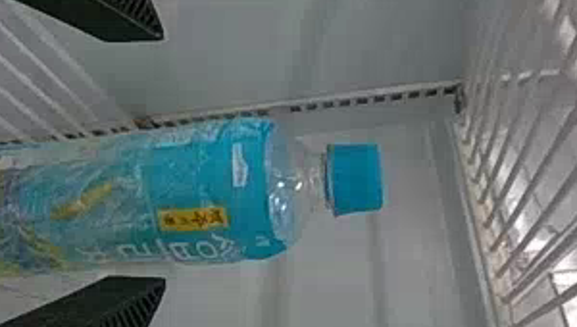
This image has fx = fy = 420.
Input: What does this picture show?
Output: A plastic drink bottle with a light blue label lies on its side between two dark gripper fingers, with a pale grey surface and white wire racks around it.
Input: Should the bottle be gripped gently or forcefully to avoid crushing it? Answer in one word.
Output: Gently
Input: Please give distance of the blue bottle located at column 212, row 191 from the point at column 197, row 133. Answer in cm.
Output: about 2.7cm
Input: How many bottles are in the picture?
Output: There is one bottle.
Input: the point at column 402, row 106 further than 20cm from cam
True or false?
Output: true
